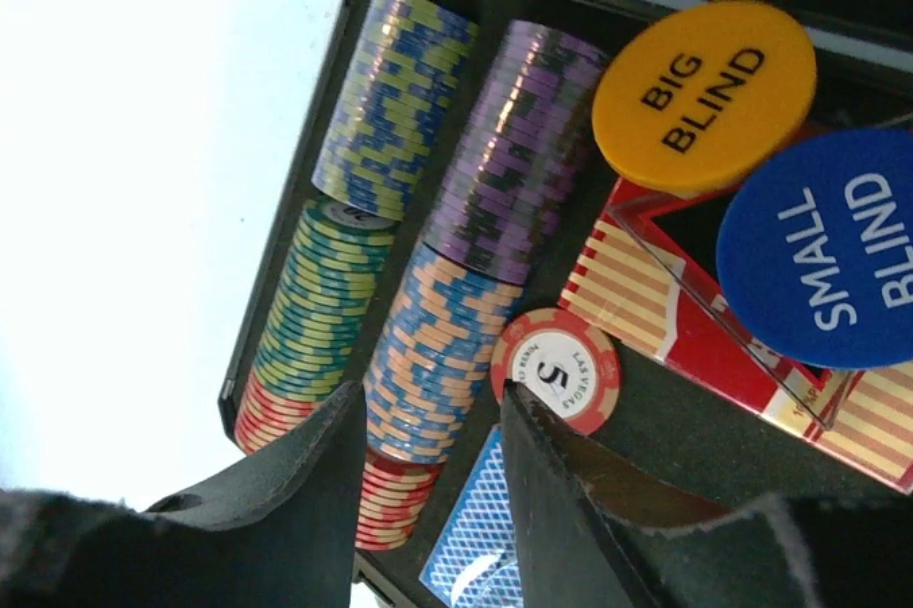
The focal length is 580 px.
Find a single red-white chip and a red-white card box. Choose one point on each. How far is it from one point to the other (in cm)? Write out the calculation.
Single red-white chip: at (557, 371), depth ≈ 16.9 cm
Red-white card box: at (656, 289), depth ≈ 14.9 cm
Gap in the image plane ≈ 3.1 cm
Depth gap = 16.9 − 14.9 = 2.0 cm
Straight-line distance = √(gap in the image plane² + depth gap²) = √(3.1² + 2.0²) = 3.7 cm
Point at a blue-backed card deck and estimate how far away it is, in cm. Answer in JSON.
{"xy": [486, 541], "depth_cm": 18.1}
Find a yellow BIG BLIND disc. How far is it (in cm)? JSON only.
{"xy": [704, 99], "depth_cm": 13.3}
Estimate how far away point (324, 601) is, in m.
0.089
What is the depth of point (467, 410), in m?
0.190
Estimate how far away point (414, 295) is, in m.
0.177
